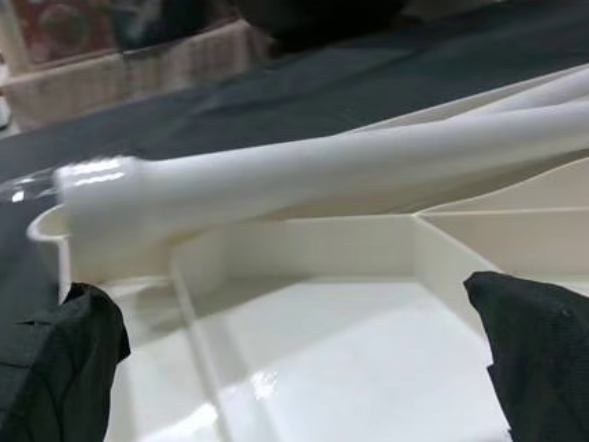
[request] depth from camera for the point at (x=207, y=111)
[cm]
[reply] Looks like 61 centimeters.
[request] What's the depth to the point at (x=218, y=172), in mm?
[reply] 268 millimeters or so.
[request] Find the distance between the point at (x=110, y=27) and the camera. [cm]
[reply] 111 centimeters, roughly.
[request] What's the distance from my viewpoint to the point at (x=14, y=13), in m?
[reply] The point at (x=14, y=13) sits about 1.06 meters away.
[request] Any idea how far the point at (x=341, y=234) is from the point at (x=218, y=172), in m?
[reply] I'd say 0.07 meters.
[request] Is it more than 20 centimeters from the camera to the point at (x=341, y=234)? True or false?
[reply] True.
